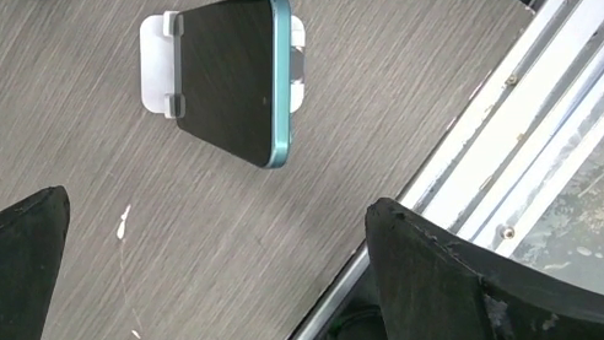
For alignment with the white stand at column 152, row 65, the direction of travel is left.
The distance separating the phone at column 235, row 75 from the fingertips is 101 mm.
